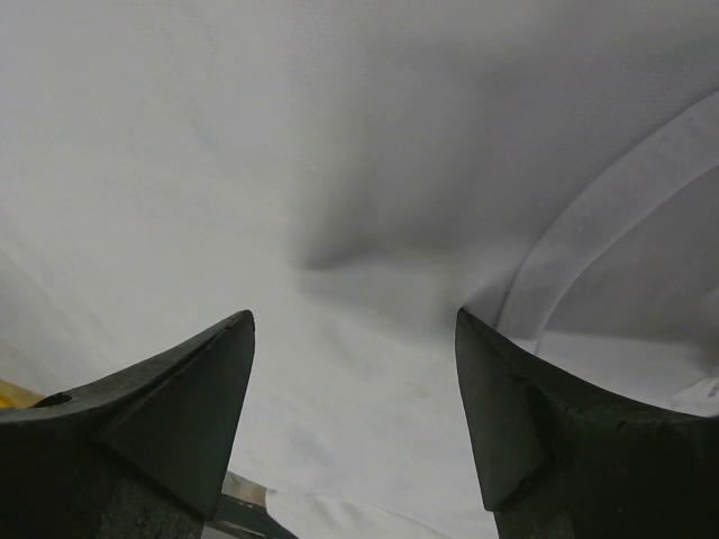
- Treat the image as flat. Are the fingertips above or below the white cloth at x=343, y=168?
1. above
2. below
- 2
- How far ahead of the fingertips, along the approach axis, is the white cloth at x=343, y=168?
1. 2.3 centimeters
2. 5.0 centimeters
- 1
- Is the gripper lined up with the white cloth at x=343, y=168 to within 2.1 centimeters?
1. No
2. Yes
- 1
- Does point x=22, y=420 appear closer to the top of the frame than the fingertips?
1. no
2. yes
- 1
